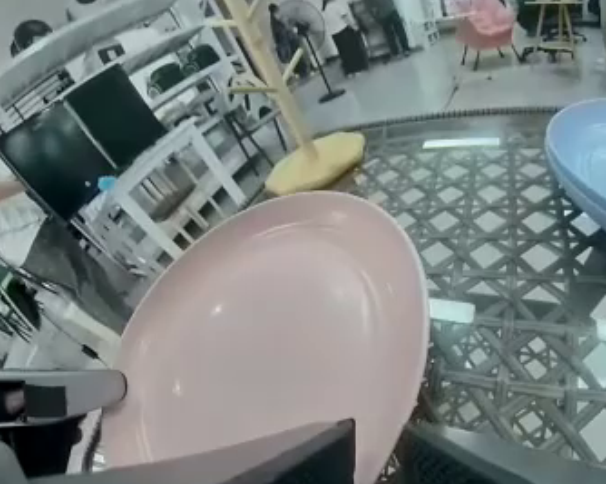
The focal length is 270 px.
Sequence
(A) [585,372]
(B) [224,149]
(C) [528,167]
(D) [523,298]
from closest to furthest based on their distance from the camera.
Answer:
(A) [585,372], (D) [523,298], (C) [528,167], (B) [224,149]

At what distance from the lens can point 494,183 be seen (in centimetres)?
23.0

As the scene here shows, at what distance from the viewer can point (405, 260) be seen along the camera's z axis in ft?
0.41

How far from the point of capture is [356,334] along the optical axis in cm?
13.8

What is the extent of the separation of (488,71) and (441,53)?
155.5 centimetres

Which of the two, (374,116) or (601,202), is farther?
(374,116)

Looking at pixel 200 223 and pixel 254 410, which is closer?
pixel 254 410

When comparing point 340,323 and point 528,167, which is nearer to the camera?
point 340,323

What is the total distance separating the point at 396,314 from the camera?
125 mm

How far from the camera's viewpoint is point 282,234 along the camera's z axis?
20.3 centimetres

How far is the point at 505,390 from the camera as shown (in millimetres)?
109

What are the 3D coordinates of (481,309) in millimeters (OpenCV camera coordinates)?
(118, 43, 152)

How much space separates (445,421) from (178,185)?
2.16 meters

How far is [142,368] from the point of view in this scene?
7.24 inches

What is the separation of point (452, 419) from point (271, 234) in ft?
0.57

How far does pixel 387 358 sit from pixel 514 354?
0.276 feet

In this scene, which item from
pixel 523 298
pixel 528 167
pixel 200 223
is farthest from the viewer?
pixel 200 223

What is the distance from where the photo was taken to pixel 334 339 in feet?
0.47

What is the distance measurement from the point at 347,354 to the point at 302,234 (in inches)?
3.51

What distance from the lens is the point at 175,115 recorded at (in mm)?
2328

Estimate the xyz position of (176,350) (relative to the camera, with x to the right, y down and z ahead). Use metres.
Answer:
(-0.094, 0.074, 0.190)

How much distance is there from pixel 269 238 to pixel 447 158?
0.24 meters

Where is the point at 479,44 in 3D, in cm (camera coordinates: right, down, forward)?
(171.7, -226.3, 231.7)
